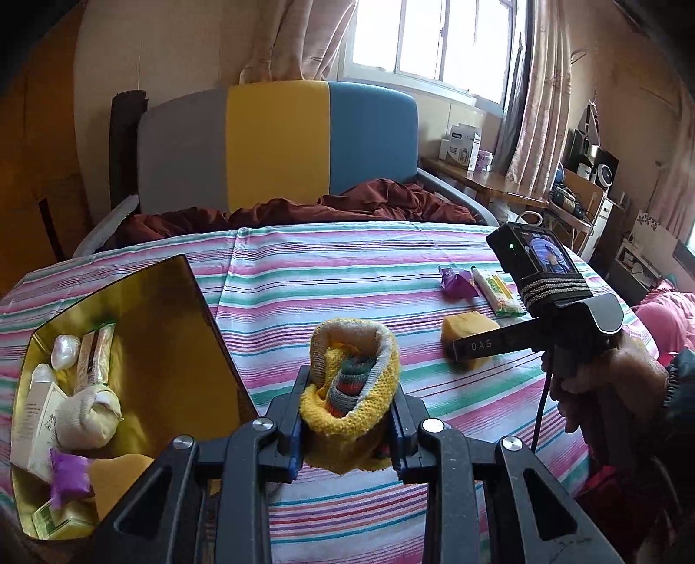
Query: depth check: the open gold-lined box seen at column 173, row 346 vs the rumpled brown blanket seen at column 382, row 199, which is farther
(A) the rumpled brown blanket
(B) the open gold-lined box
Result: A
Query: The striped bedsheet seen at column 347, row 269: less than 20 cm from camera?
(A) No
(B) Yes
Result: A
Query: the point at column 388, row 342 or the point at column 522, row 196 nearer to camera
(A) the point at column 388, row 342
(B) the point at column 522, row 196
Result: A
